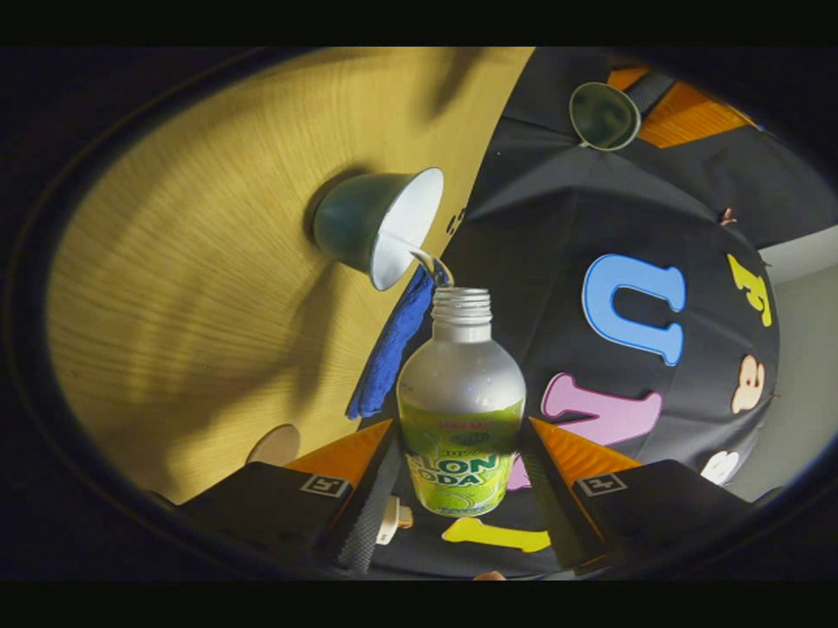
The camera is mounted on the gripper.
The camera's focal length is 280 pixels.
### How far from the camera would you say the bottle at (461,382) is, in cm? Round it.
11 centimeters

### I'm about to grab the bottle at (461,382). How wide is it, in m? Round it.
0.05 meters

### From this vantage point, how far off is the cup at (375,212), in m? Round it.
0.09 meters

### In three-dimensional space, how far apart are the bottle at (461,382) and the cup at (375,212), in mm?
81 millimeters

